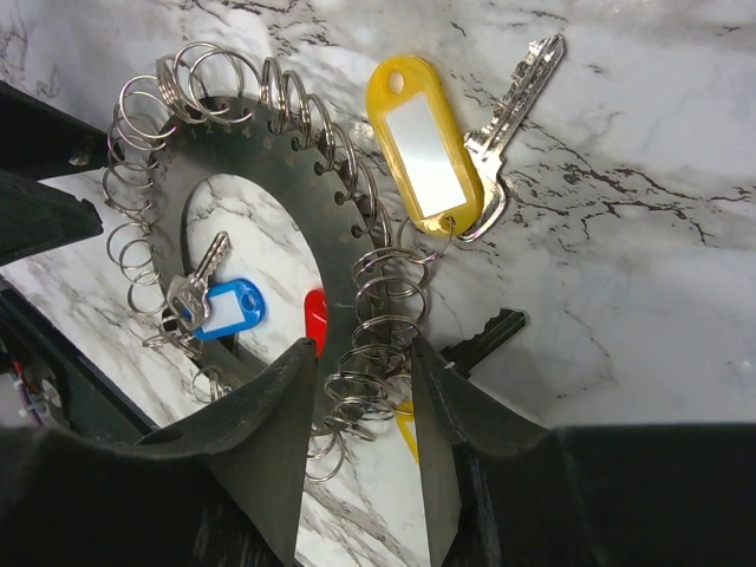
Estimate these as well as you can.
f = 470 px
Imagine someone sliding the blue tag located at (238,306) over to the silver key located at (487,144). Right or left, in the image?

right

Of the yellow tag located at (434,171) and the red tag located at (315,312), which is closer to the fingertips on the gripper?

the red tag

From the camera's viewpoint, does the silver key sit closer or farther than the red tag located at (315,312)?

closer

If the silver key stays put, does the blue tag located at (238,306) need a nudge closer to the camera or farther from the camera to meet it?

closer

